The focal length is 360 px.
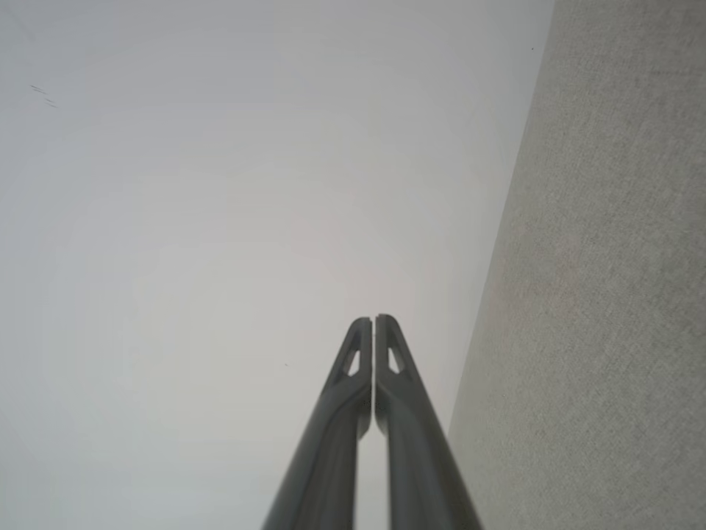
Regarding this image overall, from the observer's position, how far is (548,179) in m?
0.293

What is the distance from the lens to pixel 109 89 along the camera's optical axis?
1.473ft

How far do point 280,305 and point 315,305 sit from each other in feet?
0.179

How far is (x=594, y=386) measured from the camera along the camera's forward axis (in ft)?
0.719

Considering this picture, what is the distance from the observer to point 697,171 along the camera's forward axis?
0.492 ft

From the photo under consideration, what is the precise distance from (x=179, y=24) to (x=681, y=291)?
0.540 m

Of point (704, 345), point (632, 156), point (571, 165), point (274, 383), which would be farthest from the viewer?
point (274, 383)

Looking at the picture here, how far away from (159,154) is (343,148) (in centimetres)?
24.1

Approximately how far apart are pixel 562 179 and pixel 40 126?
609 millimetres

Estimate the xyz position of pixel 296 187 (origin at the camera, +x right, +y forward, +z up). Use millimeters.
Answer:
(-76, 493, 105)

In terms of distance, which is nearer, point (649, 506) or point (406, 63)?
point (649, 506)

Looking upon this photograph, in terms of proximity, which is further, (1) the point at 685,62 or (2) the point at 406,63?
(2) the point at 406,63

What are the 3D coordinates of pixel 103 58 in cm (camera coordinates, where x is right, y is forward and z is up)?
(-30.5, 43.8, 25.2)

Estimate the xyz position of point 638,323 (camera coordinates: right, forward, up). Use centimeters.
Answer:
(15.2, 18.4, -3.1)

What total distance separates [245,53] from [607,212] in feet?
1.390

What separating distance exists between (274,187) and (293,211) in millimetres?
41

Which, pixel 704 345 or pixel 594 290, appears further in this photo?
pixel 594 290

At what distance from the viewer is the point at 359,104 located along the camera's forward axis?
45.5cm

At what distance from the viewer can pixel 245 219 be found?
51.2 cm

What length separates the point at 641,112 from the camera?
18.6cm

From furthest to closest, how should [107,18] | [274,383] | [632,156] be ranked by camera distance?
1. [274,383]
2. [107,18]
3. [632,156]

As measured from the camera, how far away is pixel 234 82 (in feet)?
1.462

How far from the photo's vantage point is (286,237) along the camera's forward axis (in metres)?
0.521
